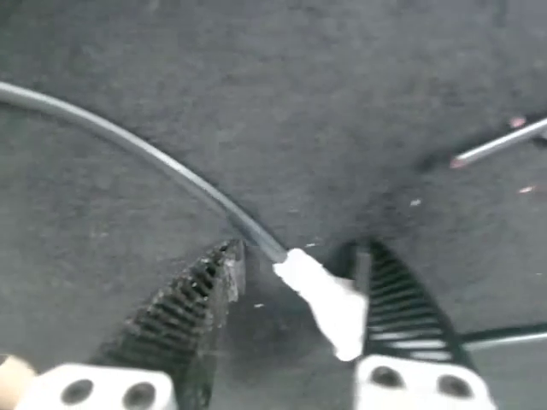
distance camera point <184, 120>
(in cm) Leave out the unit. 10.2
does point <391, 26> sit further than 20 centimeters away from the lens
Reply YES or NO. NO
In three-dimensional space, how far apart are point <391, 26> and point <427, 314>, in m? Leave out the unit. 0.069
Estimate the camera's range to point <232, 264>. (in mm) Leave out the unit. 115
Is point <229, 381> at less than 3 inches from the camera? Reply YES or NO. NO
